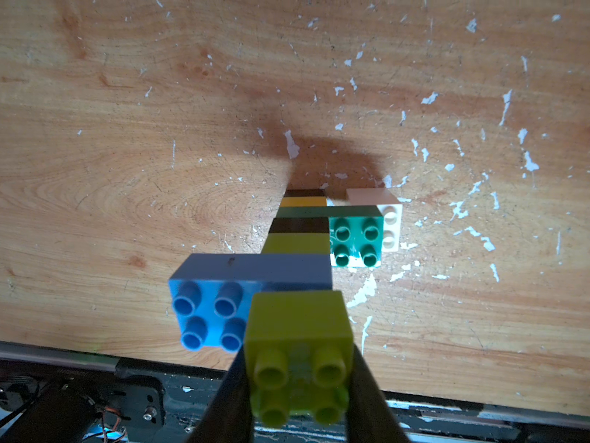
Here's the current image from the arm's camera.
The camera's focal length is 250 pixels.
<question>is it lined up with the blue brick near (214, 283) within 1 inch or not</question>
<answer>no</answer>
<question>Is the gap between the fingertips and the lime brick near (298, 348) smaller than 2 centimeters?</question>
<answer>no</answer>
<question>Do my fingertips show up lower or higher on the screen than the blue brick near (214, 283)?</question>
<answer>lower</answer>
